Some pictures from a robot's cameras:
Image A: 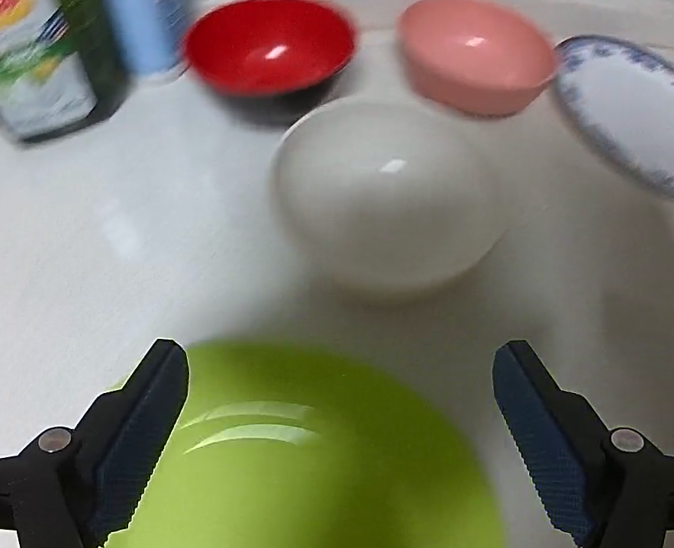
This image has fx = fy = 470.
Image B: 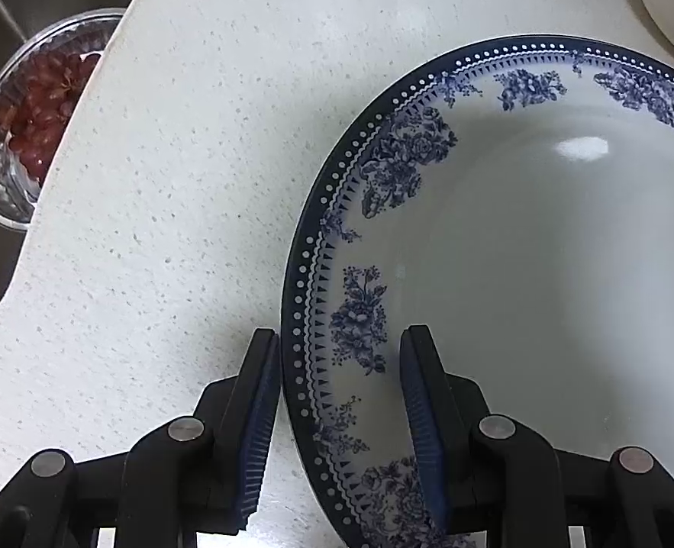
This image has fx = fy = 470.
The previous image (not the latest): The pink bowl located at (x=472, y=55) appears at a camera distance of 33.4 cm.
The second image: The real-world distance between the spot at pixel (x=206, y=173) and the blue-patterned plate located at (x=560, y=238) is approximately 12.7 cm.
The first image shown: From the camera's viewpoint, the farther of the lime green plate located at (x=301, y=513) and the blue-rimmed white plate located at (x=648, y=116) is the blue-rimmed white plate.
